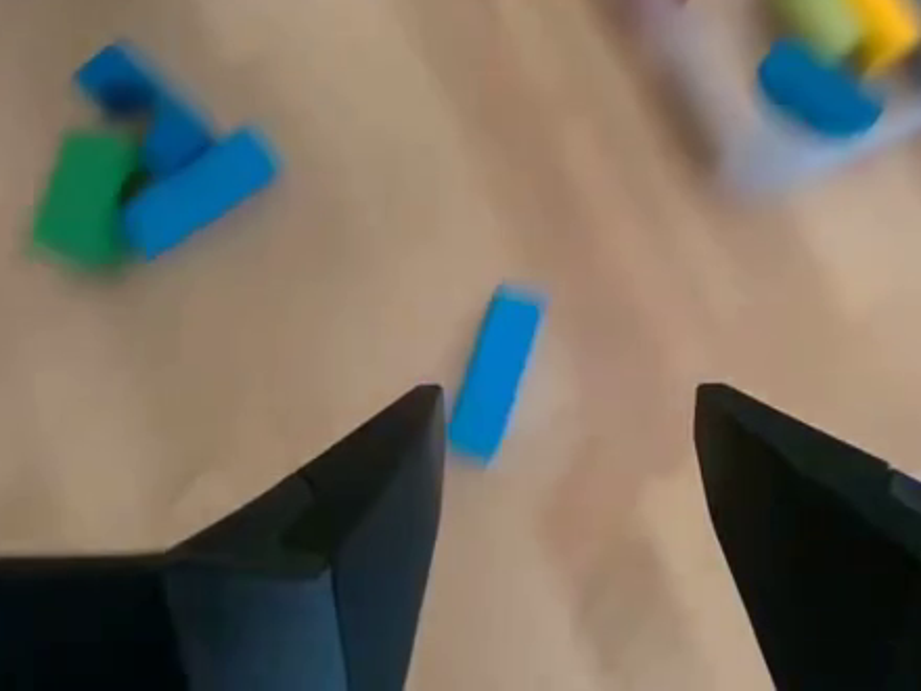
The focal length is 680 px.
If the box drawn around the green block seen at <76, 220> is expanded until it covers the blue block seen at <482, 415> too, which vertical edge of the box stays where it was, the right or left one?
left
Which has fewer pixel columns between it and the image's left edge: the green block seen at <76, 220> or the blue block seen at <482, 415>?
the green block
